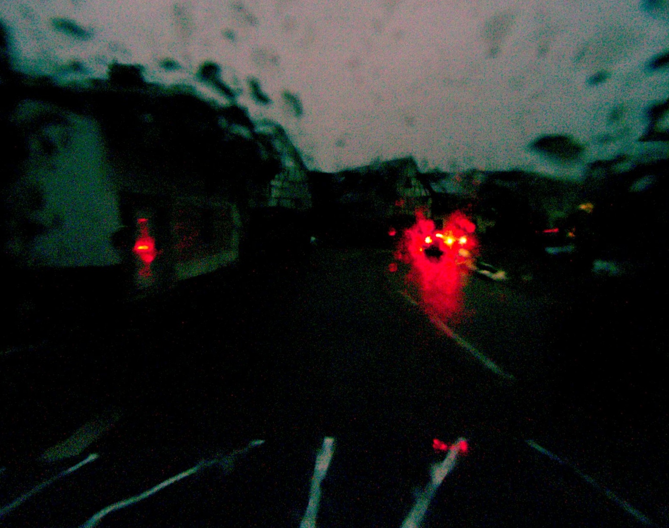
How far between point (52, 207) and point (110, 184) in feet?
4.11

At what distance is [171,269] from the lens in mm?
10923

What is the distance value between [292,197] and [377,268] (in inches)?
723

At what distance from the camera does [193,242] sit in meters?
12.1

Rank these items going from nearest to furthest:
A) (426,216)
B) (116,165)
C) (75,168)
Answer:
(75,168) < (116,165) < (426,216)

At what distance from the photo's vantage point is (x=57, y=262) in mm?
7577

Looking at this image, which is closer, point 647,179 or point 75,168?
point 75,168

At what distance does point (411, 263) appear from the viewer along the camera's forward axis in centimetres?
2074

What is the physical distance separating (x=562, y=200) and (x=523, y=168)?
11642mm

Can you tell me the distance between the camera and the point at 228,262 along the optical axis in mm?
15257

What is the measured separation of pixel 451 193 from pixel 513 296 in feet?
130

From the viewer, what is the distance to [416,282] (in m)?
13.1

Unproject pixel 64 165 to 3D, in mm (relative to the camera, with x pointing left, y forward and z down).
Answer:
(5225, 7442, -1921)

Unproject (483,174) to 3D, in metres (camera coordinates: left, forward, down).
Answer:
(-22.94, 59.85, -13.80)

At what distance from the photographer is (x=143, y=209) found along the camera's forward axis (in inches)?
375

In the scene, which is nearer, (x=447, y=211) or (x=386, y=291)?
(x=386, y=291)

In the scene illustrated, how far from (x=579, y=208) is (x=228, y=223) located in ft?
77.0

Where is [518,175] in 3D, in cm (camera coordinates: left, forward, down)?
(-2893, 6146, -1404)

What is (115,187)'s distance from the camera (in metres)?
8.38

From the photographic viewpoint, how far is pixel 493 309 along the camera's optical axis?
8.55 metres

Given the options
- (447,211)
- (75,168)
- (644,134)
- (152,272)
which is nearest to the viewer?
(75,168)

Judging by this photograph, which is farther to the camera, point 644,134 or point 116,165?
point 644,134

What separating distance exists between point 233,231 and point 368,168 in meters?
30.0
